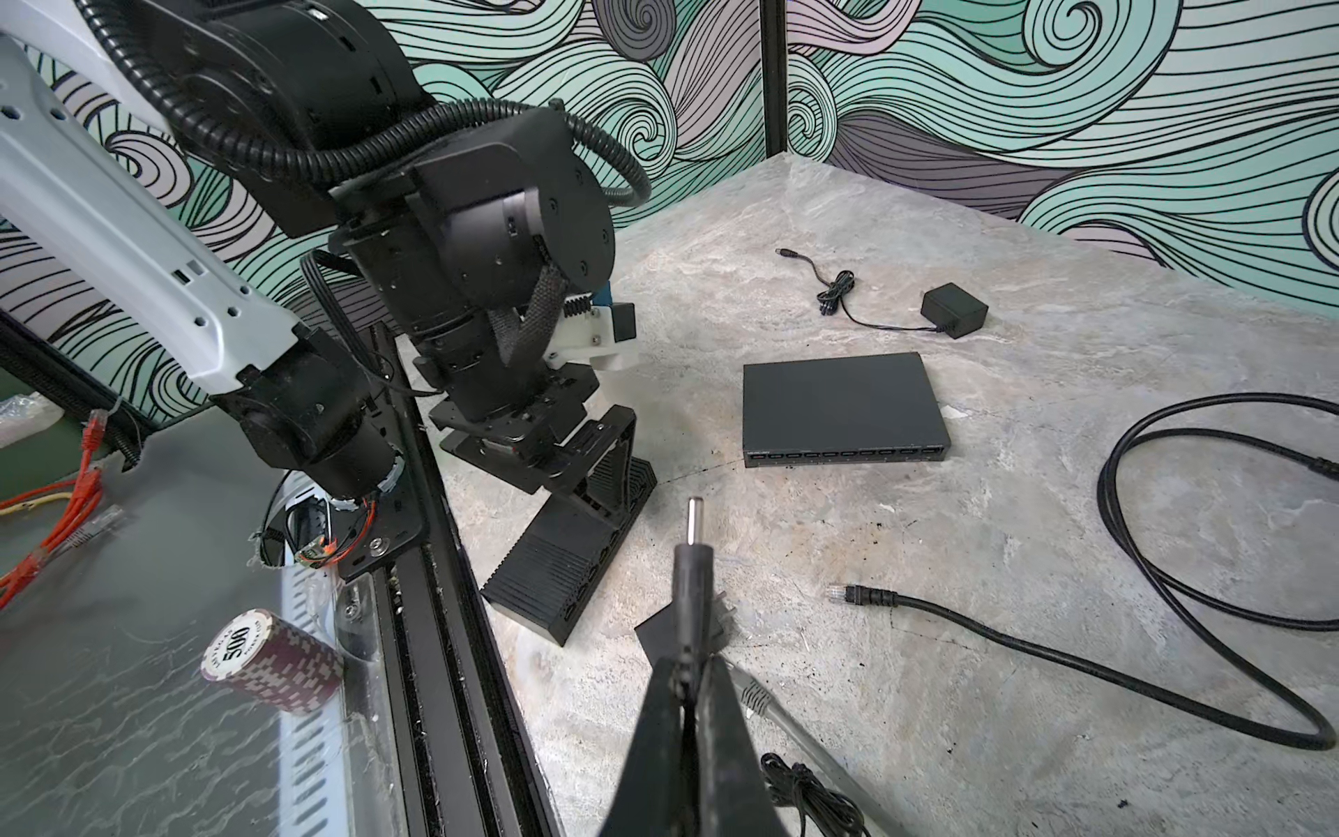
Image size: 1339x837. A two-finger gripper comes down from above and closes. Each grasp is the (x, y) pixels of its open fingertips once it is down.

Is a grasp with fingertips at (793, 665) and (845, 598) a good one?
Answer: No

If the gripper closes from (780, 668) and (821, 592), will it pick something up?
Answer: No

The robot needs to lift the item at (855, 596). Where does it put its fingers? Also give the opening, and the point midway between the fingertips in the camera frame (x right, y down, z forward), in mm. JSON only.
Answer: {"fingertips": [[864, 632], [882, 587]], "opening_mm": 32, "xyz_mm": [119, 120, 305]}

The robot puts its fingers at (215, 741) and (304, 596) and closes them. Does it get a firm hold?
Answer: Yes

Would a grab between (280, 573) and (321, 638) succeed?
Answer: No

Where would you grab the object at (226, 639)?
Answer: [[233, 718], [315, 614]]

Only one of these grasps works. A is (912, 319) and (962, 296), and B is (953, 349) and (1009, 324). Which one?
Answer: A

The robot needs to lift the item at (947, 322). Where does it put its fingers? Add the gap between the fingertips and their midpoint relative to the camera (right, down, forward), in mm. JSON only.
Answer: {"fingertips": [[907, 314], [999, 321]], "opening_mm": 83, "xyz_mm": [266, -89, 479]}

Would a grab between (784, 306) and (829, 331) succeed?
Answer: No

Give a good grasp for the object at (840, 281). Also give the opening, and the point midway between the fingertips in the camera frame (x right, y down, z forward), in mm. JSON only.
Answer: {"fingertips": [[806, 293], [864, 301]], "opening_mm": 64, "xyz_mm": [166, -122, 537]}

